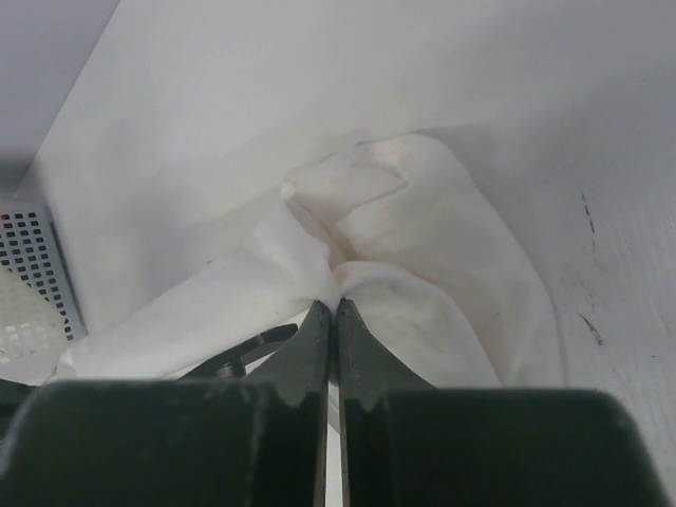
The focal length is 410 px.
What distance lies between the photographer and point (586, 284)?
0.147m

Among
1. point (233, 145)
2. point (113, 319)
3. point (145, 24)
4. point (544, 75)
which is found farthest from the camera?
point (113, 319)

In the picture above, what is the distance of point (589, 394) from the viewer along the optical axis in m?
0.033

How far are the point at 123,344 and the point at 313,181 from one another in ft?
0.396

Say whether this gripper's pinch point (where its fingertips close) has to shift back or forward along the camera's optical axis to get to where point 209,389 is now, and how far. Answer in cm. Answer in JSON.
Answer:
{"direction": "back", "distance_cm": 11.6}

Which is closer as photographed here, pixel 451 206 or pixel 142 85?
pixel 451 206

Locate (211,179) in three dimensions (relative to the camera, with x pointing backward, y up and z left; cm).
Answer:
(-27.9, 5.4, 8.6)

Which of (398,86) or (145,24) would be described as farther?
(145,24)

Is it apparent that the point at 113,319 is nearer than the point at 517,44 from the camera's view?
No

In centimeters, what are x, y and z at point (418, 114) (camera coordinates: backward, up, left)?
(-17.3, 6.1, -3.4)

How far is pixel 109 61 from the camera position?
0.336 meters

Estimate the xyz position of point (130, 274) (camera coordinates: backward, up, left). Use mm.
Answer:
(-400, -15, 204)

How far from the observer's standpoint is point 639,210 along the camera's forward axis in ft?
0.436

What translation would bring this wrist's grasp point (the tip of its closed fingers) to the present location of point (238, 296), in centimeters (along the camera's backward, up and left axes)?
(-2.3, 0.2, 4.1)

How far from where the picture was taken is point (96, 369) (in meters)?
0.204

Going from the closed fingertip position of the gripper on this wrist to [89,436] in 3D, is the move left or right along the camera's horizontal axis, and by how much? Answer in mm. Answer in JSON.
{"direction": "left", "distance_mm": 18}

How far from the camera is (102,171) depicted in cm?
38.9

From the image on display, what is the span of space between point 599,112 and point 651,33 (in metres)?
0.024

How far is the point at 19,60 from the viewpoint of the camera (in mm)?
331

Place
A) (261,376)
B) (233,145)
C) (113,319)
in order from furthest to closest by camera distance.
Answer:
1. (113,319)
2. (233,145)
3. (261,376)

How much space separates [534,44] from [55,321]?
1.831 ft

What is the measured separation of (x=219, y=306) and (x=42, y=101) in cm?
36.9

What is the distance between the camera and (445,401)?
3.2 cm

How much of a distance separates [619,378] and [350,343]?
113 millimetres

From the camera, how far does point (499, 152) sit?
15.6 cm

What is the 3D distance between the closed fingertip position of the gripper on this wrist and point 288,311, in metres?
0.022
